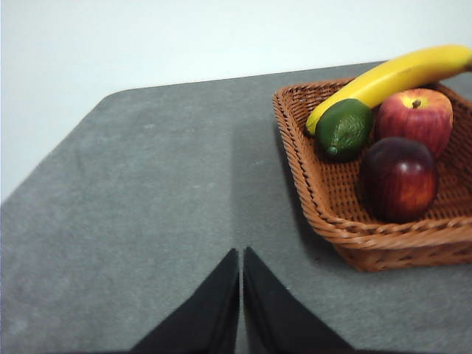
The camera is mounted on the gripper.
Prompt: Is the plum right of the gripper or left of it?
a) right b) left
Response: a) right

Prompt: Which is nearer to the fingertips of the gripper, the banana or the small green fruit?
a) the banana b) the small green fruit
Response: b) the small green fruit

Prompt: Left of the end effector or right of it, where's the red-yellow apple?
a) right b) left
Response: a) right

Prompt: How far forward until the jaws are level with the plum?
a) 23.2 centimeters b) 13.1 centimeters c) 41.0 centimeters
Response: b) 13.1 centimeters

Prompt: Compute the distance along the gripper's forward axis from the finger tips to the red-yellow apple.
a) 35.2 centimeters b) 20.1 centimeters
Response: b) 20.1 centimeters

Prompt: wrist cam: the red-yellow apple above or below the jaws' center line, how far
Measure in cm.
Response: up: 1.4 centimeters

